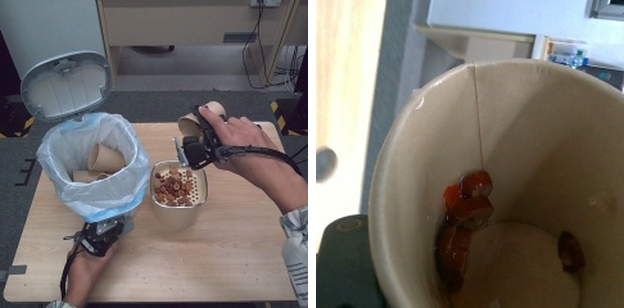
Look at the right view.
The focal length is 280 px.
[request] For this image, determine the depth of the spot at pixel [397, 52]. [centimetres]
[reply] 145.5cm
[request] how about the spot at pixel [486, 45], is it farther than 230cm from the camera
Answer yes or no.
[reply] no
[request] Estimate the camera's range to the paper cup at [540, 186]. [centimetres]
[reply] 11.9cm
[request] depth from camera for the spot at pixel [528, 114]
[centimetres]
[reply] 9.7cm
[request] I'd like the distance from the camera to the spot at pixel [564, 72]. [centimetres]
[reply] 8.6cm
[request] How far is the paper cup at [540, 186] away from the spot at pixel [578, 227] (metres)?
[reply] 0.023m
